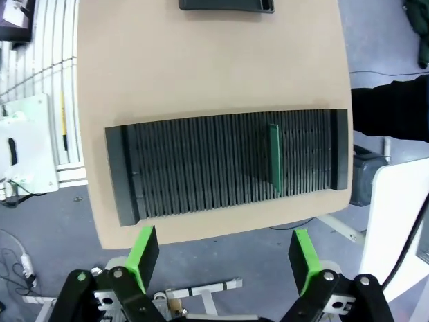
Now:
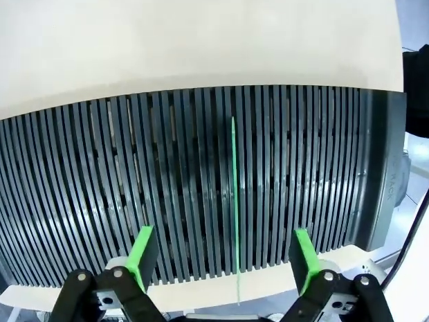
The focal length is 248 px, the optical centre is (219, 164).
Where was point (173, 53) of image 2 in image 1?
[244, 97]
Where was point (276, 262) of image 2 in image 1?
[290, 194]
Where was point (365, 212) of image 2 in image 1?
[333, 169]
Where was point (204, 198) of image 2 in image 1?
[259, 158]
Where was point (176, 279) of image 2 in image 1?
[243, 203]
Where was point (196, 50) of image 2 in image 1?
[253, 95]
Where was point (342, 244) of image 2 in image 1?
[323, 188]
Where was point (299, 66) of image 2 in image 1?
[295, 101]
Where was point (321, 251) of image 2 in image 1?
[312, 190]
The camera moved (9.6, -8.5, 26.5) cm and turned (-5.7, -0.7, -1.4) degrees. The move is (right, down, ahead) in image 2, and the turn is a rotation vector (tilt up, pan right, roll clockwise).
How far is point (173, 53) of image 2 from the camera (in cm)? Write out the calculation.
In image 1: (244, 97)
Lens distortion: too large to triangulate
Depth by eye ~ 18.7 cm
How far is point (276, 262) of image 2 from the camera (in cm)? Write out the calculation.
In image 1: (290, 194)
Lens distortion: too large to triangulate
Depth by eye ~ 23.8 cm
